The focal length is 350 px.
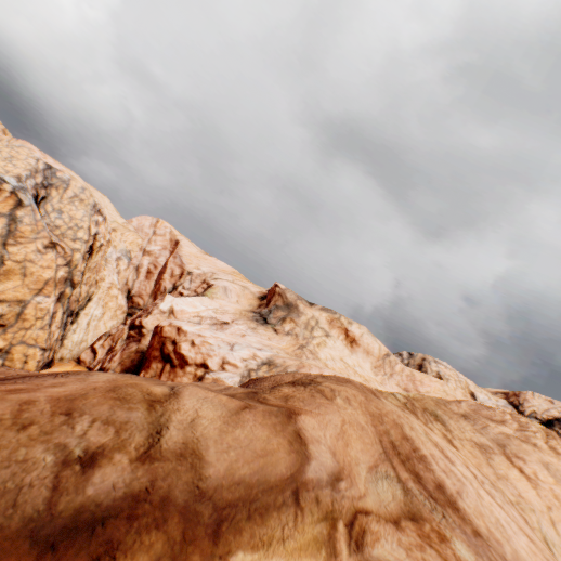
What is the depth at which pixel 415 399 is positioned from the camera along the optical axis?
435 inches

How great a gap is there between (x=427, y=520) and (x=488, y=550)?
859mm

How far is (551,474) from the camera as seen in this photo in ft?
26.5

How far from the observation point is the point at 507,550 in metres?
4.99

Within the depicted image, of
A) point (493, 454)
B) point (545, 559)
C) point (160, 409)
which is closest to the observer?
point (160, 409)

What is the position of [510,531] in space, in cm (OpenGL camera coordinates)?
(366, -399, -553)

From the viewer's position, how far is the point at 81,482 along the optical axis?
334 centimetres

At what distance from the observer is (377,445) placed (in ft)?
19.5

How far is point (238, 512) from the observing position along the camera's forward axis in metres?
3.66

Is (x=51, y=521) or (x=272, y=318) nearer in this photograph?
(x=51, y=521)

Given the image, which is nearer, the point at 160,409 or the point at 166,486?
the point at 166,486

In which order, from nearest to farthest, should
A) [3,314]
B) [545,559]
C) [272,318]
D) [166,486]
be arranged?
[166,486], [545,559], [3,314], [272,318]

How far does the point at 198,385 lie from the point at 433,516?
14.5 feet

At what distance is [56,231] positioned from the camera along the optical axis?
2934cm

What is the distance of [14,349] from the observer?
27.0m

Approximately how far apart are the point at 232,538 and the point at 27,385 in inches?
139

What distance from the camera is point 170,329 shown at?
27055mm

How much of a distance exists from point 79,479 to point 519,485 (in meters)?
8.63

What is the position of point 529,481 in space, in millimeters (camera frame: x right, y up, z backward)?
(5522, -4469, -7695)

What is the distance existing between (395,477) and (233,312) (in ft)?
109

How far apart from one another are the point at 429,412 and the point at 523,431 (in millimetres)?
2623

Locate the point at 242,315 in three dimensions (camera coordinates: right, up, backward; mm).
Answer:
(-4122, -3850, -37565)

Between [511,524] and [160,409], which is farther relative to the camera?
[511,524]
